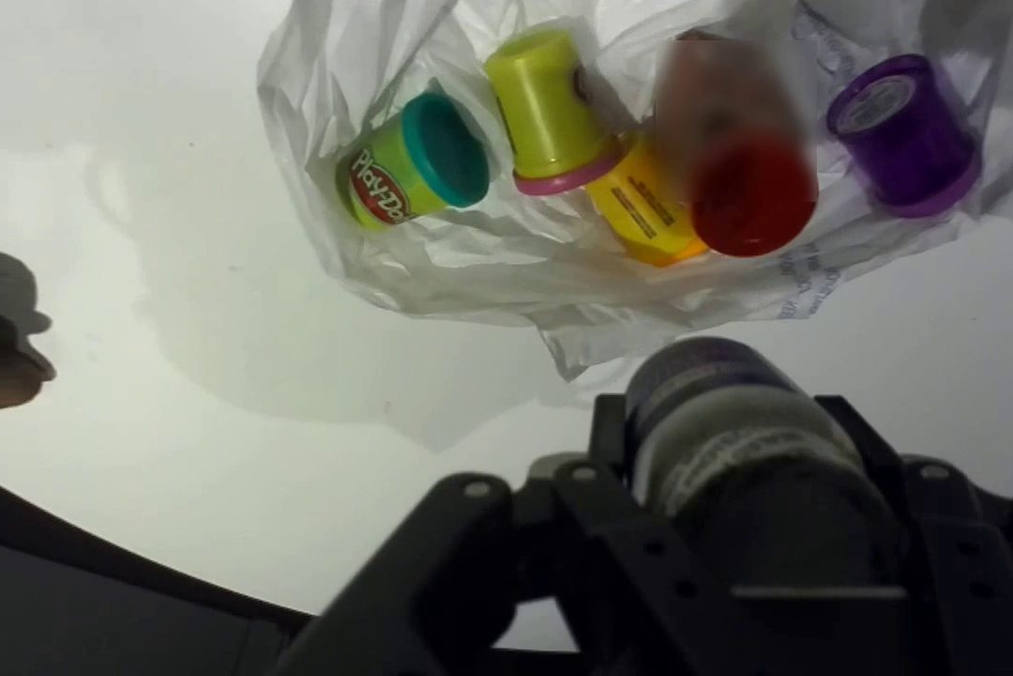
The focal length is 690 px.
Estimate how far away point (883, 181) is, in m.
0.317
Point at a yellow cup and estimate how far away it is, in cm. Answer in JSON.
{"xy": [642, 203], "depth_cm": 30.6}
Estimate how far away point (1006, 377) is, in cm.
47.6
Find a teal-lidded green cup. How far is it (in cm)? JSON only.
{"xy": [406, 164], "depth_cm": 28.6}
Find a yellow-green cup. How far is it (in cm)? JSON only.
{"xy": [548, 113], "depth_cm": 27.4}
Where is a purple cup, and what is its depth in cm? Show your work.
Position in the image: (907, 137)
Endpoints: (864, 71), (938, 195)
Apparent size = sqrt((938 - 864)^2 + (195 - 71)^2) = 144 px
Physical size: about 6.3 cm
Distance from the camera = focal length * physical size / apparent size = 690 * 6.3 / 144 = 30.2 cm
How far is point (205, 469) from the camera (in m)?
0.501
